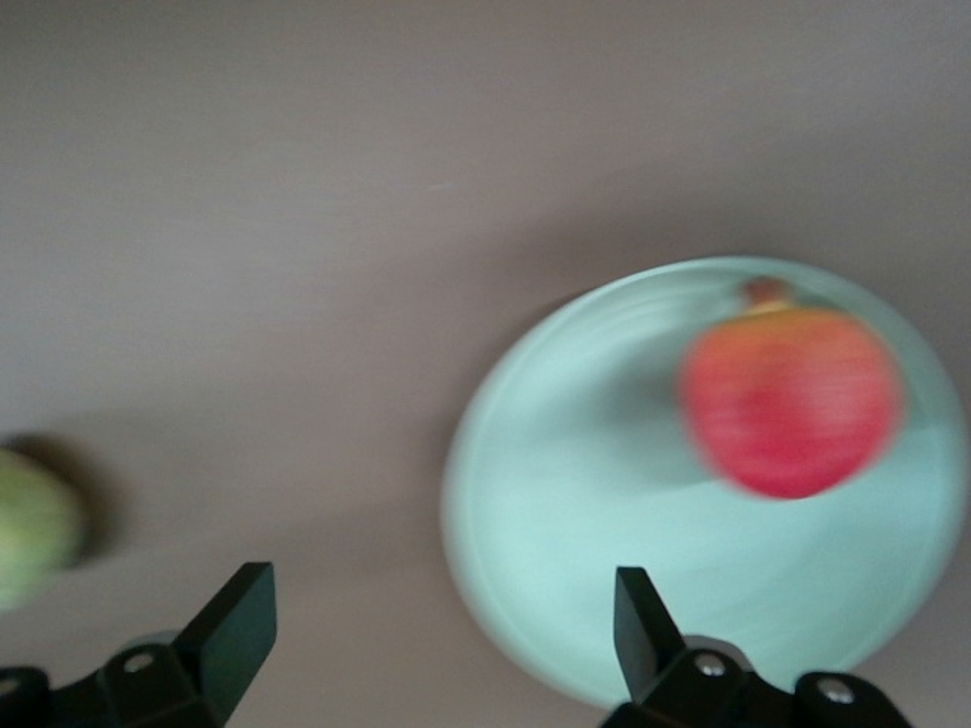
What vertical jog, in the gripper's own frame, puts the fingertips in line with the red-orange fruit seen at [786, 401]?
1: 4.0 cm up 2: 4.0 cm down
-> 1
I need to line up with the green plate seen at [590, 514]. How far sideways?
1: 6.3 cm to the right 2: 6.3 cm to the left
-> 1
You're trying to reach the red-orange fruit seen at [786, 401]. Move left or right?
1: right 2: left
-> 1
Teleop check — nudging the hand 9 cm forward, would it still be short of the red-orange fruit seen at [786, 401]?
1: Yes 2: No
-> 2
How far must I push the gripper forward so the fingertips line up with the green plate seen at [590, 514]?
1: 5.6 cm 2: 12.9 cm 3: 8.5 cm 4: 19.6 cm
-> 2
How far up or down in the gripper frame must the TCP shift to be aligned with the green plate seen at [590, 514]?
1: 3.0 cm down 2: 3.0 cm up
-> 1
